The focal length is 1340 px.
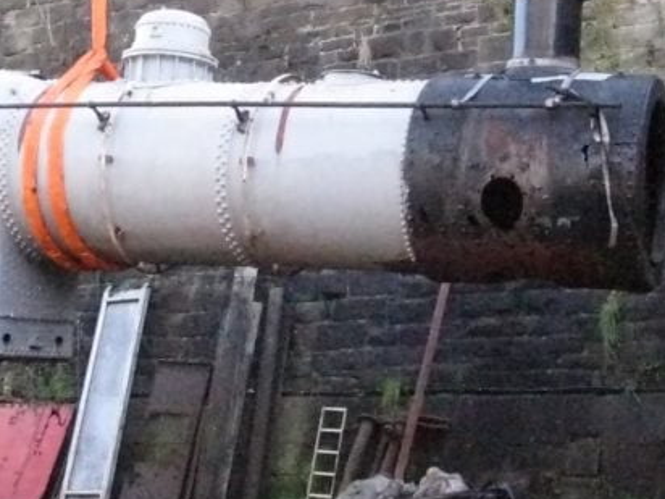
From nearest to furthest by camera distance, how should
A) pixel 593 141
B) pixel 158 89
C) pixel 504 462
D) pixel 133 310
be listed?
1. pixel 593 141
2. pixel 158 89
3. pixel 504 462
4. pixel 133 310

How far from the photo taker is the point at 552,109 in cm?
401

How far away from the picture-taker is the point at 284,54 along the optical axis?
432 inches

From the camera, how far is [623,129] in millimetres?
3933

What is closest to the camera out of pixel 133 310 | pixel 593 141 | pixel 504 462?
pixel 593 141

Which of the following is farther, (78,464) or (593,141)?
(78,464)

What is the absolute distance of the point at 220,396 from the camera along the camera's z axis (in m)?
10.2

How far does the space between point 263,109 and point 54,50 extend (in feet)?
27.1

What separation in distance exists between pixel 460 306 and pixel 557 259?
5771mm

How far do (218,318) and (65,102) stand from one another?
618cm

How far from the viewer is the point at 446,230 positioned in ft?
13.6

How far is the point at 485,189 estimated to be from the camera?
13.4 feet

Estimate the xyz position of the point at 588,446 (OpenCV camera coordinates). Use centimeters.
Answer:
(173, 133, 913)

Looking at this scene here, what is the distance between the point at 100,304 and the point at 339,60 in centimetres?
290

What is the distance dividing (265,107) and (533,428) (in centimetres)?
543

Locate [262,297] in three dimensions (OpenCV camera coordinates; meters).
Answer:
(-0.55, 0.38, 10.57)

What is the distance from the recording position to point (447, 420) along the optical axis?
9.58m

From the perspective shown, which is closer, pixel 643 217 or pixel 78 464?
pixel 643 217

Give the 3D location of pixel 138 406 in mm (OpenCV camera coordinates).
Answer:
(-1571, 1265, 10793)

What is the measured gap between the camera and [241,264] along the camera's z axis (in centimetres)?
467

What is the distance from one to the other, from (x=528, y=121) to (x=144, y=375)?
24.2 ft

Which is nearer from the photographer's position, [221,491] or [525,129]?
[525,129]

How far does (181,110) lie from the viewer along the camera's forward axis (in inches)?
180
